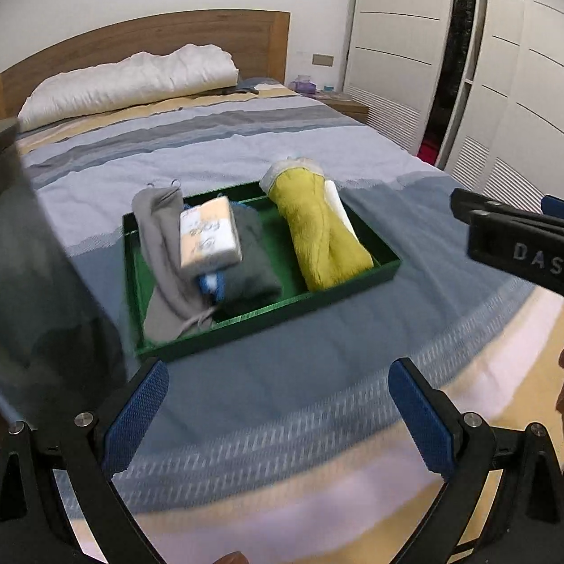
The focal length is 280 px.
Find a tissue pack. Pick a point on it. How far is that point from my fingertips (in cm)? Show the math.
Where the fingertips would meet: pixel (274, 356), depth ≈ 13.1 cm
Tissue pack: pixel (209, 240), depth ≈ 23.7 cm
Ahead = object depth - fingertip depth = 23.7 - 13.1 = 10.6 cm
Right of the fingertips ≈ -5.7 cm
Down from the fingertips ≈ -7.4 cm
Distance = √(ahead² + right² + down²) = √(10.6² + (-5.7)² + (-7.4)²) = 14.1 cm
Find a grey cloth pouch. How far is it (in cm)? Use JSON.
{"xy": [158, 246], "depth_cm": 28.0}
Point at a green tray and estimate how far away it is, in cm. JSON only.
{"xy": [337, 296], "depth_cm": 27.6}
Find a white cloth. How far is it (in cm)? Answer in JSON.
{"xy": [339, 208], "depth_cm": 32.6}
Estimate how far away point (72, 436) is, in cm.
5.3
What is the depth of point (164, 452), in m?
0.18
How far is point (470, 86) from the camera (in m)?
0.86
